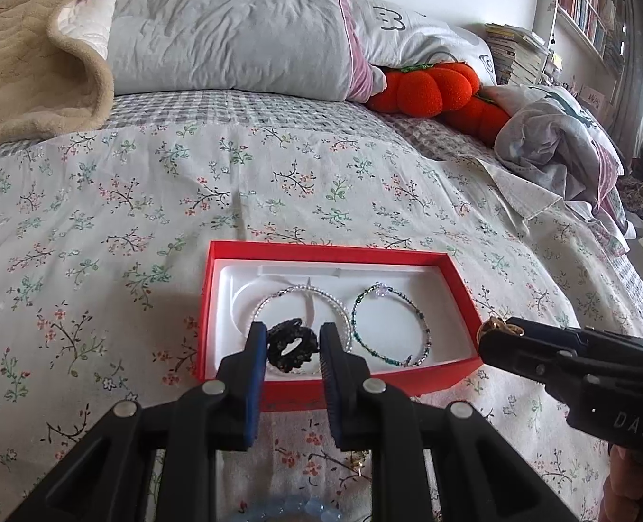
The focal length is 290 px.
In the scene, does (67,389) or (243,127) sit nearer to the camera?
(67,389)

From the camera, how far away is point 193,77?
0.484m

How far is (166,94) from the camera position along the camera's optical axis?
1.585 feet

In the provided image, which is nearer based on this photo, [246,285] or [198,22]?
[246,285]

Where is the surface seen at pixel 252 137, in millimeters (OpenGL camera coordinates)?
(-89, 165, -354)

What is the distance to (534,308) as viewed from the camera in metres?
0.280

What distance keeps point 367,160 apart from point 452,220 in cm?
15.1

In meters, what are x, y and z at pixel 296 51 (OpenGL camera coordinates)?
(-0.040, 0.436, -0.492)

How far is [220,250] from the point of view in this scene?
17.5cm

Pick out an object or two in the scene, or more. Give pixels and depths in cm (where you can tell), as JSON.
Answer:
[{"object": "green beaded bracelet", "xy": [423, 326]}, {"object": "clear beaded bracelet", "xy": [276, 297]}, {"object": "grey pillow", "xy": [228, 27], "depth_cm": 44.1}, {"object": "black beaded bracelet", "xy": [292, 345]}, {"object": "red box", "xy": [458, 279], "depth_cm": 20.2}]

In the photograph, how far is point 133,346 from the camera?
0.533 ft

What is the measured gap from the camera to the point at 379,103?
0.679 metres

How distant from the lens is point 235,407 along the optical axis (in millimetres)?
69

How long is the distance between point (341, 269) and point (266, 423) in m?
0.112

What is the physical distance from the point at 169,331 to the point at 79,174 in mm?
276

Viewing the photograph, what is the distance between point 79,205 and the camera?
261mm

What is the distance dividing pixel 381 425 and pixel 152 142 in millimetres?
385

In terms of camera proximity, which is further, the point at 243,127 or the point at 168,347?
the point at 243,127
